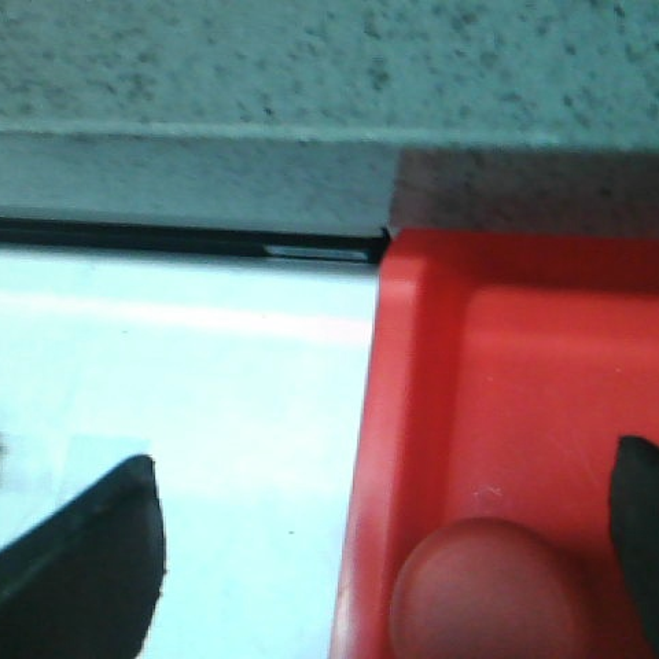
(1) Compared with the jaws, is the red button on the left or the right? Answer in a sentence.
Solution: The red button is positioned to the gripper's right.
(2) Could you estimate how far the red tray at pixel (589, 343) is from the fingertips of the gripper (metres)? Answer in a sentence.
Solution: The red tray is located 0.123 m from the end effector's fingertips.
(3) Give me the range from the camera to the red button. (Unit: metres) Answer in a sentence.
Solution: Relative to the camera, the red button sits at a depth of 0.130 m.
